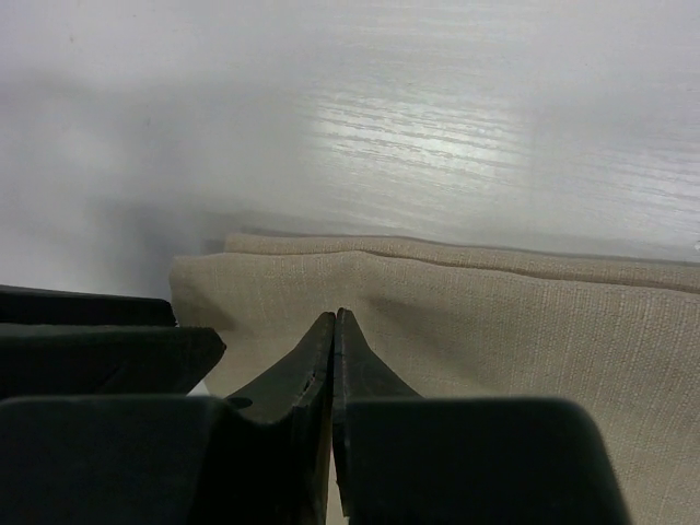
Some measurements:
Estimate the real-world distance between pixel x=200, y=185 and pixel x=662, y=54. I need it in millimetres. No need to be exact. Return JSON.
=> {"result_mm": 173}
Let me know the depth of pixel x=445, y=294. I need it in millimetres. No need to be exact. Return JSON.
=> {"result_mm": 151}
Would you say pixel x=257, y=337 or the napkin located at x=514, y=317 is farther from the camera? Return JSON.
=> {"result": "pixel x=257, y=337"}
